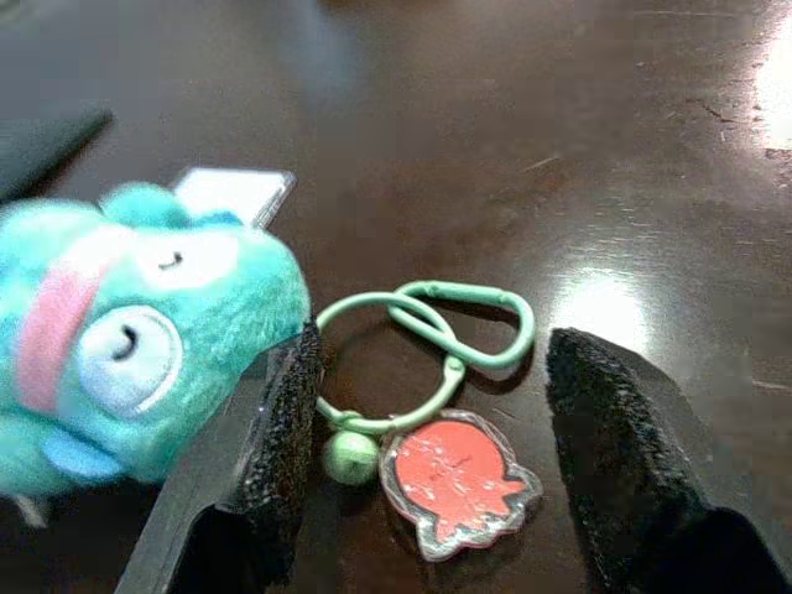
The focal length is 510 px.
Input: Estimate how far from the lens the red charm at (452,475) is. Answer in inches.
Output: Looks like 3.8in.
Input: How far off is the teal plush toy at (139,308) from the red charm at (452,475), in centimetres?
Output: Close to 7.0cm.
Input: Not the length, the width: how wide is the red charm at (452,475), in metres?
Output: I'd say 0.025m.
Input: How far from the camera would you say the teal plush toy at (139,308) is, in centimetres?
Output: The depth is 10.0cm.
